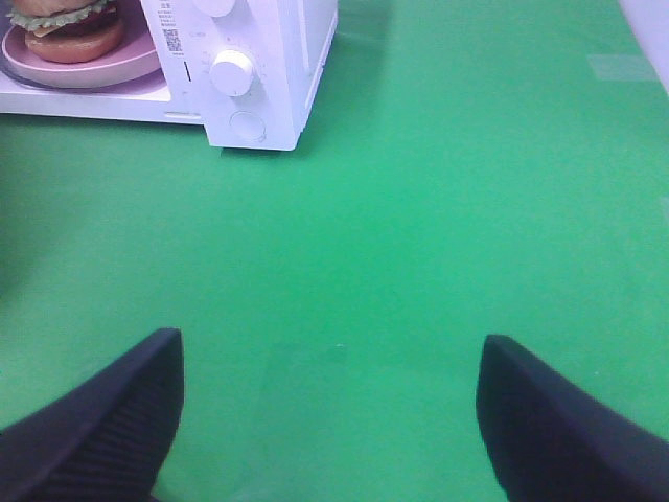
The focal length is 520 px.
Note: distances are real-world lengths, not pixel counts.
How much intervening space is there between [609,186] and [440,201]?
0.159m

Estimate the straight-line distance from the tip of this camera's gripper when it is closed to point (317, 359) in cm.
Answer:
27.9

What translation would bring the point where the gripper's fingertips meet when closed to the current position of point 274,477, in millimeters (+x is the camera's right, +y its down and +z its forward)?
(-39, 127, 218)

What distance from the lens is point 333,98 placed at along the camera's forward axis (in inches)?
23.63

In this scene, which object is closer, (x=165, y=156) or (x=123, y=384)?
(x=123, y=384)

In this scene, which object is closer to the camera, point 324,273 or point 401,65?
point 324,273

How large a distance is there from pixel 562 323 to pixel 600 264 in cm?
7.3

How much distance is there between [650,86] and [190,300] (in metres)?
0.544

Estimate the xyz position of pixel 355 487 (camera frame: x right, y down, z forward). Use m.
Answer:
(0.014, 0.162, 0.333)

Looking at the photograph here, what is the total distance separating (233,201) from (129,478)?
1.389ft

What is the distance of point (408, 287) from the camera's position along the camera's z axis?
0.430 meters

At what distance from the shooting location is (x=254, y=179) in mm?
520

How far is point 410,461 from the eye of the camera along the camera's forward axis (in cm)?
34.1

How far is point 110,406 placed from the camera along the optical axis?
0.082 m

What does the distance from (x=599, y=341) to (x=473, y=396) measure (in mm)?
109

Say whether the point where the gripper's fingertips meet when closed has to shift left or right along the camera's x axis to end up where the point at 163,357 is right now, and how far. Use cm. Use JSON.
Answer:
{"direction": "left", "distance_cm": 3.4}

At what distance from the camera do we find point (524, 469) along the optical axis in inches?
3.91

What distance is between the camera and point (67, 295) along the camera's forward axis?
43.8 centimetres

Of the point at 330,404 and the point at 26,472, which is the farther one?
the point at 330,404

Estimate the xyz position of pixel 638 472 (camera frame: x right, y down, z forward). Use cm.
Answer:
(4.0, 3.2, 7.0)

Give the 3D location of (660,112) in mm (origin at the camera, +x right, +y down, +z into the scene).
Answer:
(346, -127, 561)

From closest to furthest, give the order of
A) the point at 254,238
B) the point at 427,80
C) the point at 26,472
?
the point at 26,472
the point at 254,238
the point at 427,80

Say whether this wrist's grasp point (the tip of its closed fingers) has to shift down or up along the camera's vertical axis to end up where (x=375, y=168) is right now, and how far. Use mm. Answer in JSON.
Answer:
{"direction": "up", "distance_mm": 95}

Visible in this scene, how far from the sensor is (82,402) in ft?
0.273

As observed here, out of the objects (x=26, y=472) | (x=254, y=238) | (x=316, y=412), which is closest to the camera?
(x=26, y=472)

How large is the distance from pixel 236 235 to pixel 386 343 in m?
0.170

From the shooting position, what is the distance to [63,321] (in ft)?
1.383
